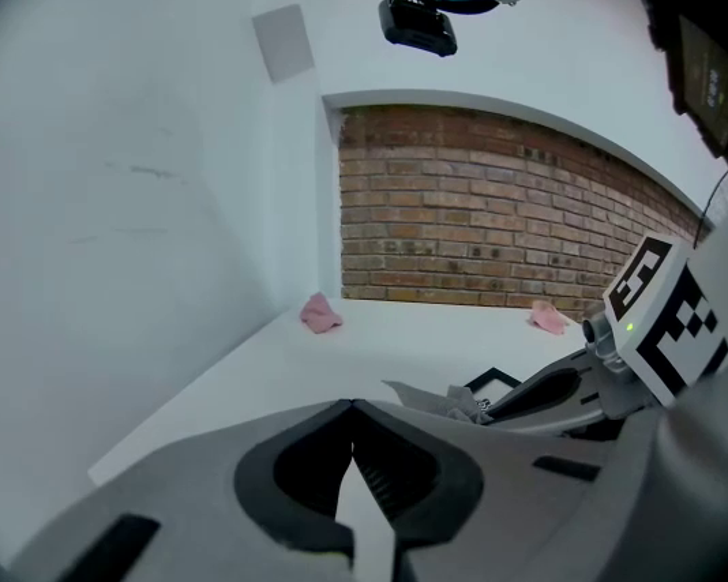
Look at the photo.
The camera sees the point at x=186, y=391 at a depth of 7.6in.
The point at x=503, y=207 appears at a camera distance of 26.6in.
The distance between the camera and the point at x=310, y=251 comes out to 23.1in.
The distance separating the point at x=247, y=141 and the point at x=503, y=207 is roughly 34.0in.
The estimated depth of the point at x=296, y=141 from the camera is 20.2in.
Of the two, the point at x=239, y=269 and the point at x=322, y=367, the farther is the point at x=239, y=269.
